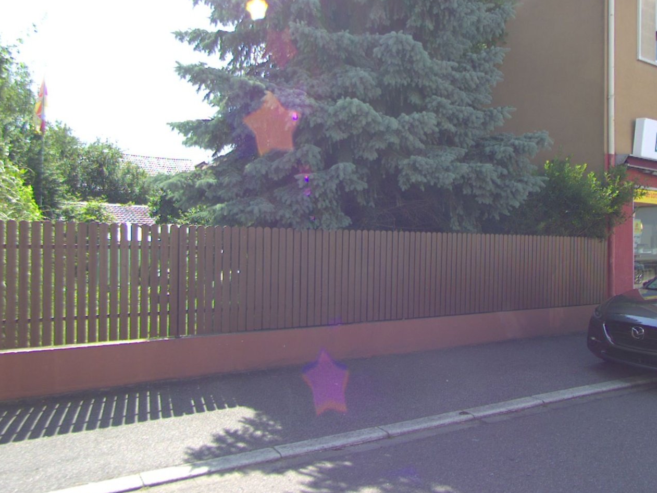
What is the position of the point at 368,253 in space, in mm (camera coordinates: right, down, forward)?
(553, 85, 7068)

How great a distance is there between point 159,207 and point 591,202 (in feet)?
54.4

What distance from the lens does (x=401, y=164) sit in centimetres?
622

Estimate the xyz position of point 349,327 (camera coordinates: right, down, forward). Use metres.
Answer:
(0.29, 1.04, 6.89)

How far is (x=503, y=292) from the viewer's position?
334 inches

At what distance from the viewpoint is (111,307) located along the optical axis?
532cm

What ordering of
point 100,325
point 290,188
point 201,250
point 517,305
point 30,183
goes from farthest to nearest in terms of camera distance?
1. point 30,183
2. point 517,305
3. point 290,188
4. point 201,250
5. point 100,325

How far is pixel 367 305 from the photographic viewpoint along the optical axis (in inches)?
275

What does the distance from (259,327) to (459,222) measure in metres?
3.78

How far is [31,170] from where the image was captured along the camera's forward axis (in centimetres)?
2087

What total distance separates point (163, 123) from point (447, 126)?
433 cm

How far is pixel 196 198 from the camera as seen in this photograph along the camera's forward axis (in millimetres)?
7160

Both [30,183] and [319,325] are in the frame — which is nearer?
[319,325]

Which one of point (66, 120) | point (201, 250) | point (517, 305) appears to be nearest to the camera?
point (201, 250)

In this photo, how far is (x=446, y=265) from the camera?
25.6ft

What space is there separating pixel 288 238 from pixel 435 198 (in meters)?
2.85

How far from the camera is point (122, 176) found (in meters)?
31.3

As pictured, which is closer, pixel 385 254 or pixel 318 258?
pixel 318 258

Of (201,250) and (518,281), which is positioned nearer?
(201,250)

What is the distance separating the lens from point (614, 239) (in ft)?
33.5

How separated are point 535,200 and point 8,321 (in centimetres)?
777

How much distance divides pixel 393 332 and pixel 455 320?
119 cm

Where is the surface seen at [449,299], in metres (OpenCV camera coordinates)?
(1.84, 0.78, 7.86)
